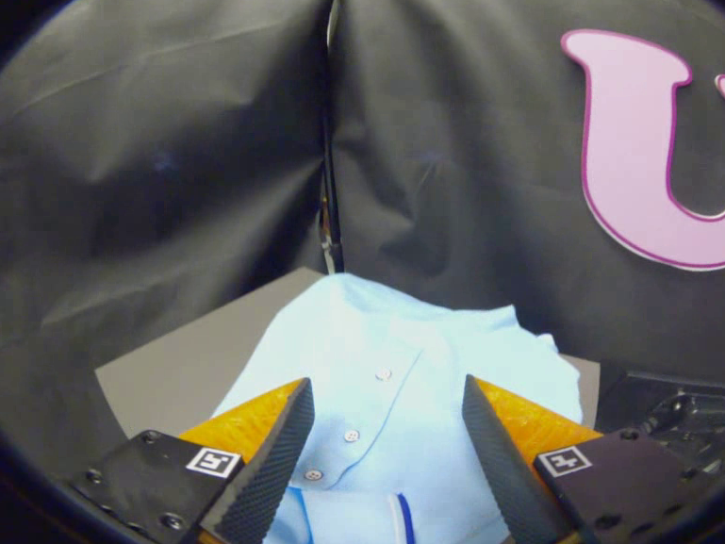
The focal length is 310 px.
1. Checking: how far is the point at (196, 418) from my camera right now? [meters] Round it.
Approximately 0.17 m
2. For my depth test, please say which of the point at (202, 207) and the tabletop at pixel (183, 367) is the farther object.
The point at (202, 207)
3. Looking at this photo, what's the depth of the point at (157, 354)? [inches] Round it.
Approximately 9 in
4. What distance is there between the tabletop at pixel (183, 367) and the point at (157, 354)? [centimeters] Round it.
Approximately 4 cm
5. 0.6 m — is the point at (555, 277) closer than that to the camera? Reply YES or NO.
YES
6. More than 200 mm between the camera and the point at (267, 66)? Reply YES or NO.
YES
